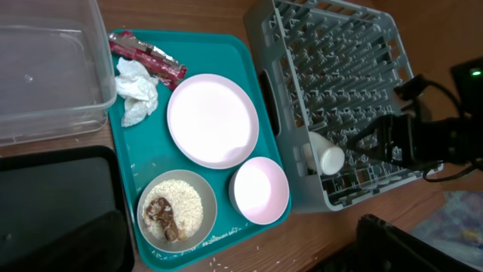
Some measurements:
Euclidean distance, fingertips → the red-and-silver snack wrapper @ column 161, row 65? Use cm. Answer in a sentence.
Measured at the fingertips, my distance to the red-and-silver snack wrapper @ column 161, row 65 is 39 cm.

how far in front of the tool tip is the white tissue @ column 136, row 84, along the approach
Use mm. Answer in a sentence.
The axial distance from the jaws to the white tissue @ column 136, row 84 is 320 mm.

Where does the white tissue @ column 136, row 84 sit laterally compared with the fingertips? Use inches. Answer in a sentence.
The left-right offset of the white tissue @ column 136, row 84 with respect to the end effector is 7 in to the left.

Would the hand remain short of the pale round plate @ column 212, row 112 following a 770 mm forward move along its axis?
no

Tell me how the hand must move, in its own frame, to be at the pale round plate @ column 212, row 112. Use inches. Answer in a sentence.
Measured from the fingertips in the tool frame, the pale round plate @ column 212, row 112 lies 2 in to the left, 4 in down and 15 in forward.

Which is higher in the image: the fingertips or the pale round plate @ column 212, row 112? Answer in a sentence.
In the image, the pale round plate @ column 212, row 112 appears higher than the fingertips.

